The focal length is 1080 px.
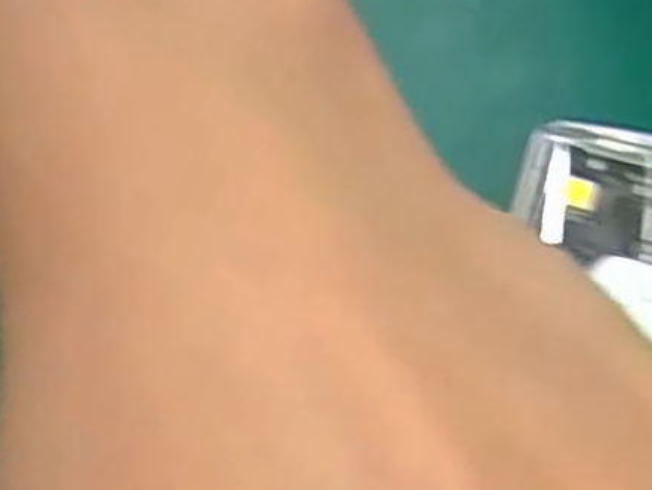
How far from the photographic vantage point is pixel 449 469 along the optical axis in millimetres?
106

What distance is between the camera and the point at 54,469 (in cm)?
11.6

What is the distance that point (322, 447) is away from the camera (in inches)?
4.25

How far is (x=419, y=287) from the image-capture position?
0.117m

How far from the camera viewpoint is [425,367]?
0.370ft
